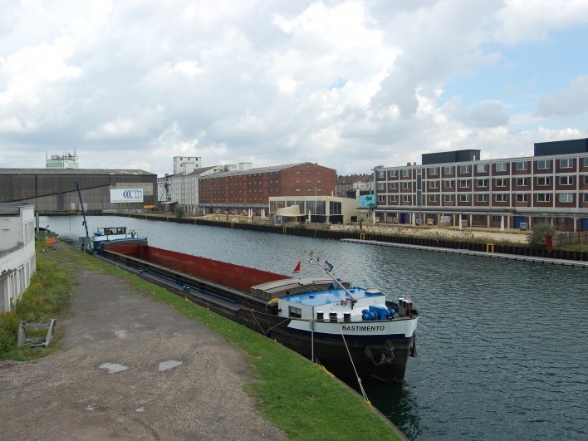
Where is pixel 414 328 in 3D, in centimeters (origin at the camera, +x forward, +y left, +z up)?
(2111, -507, -457)

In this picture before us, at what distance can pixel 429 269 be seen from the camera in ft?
170

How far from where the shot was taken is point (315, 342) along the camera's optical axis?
21.8 metres

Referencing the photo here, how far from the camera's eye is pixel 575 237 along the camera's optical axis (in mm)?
61037

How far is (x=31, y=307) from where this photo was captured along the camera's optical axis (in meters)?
24.5

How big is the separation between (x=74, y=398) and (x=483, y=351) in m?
19.9

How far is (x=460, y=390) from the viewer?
21225mm

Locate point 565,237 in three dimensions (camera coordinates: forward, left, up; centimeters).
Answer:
(5967, -3228, -209)

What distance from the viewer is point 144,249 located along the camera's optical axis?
2387 inches

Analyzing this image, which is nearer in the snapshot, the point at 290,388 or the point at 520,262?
the point at 290,388

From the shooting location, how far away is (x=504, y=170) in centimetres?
7834

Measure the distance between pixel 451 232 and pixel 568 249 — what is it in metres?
19.7

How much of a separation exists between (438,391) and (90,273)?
29184 millimetres

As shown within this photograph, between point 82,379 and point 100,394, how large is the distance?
168 centimetres

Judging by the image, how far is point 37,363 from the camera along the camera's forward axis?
1763 cm

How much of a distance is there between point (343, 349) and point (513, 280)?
2998 cm

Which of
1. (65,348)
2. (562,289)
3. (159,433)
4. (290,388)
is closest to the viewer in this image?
(159,433)

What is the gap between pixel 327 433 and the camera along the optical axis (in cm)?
1310

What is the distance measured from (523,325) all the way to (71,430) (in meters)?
26.6

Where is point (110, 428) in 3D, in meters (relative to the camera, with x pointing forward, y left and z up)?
(12.66, 4.70, -5.30)

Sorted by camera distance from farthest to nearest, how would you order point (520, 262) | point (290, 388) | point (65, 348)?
point (520, 262) > point (65, 348) > point (290, 388)

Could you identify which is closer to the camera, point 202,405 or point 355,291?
point 202,405

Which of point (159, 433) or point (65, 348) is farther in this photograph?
point (65, 348)
